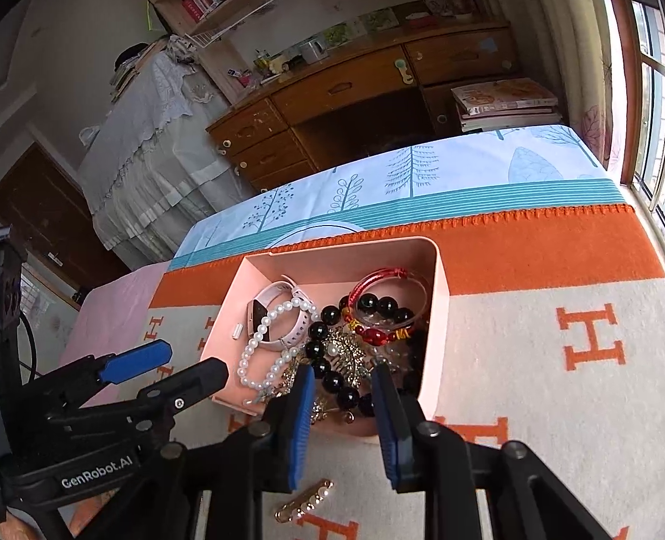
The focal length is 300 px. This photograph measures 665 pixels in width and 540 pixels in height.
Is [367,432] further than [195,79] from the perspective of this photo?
No

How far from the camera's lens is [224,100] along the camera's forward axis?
1.215 m

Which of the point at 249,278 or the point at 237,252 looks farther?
the point at 237,252

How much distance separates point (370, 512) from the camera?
0.431 ft

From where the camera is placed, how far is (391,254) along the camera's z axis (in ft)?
0.670

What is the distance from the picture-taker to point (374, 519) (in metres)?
0.127

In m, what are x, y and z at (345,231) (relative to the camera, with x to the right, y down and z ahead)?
(0.014, -0.040, 0.301)

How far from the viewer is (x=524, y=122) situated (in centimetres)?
51.3

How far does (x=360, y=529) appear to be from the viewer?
0.413 ft

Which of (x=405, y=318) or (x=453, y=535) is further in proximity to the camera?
(x=405, y=318)

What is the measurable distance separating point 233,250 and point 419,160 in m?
0.275

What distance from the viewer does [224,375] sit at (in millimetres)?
144

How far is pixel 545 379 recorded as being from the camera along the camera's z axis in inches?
5.16

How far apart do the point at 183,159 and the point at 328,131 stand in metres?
0.649

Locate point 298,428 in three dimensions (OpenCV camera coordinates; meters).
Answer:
(-0.010, 0.046, 0.076)

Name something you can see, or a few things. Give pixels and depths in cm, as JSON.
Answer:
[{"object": "gold pearl pin", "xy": [303, 501], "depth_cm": 15.1}]

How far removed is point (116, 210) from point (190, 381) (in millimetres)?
1963

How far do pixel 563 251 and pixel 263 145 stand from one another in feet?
3.754
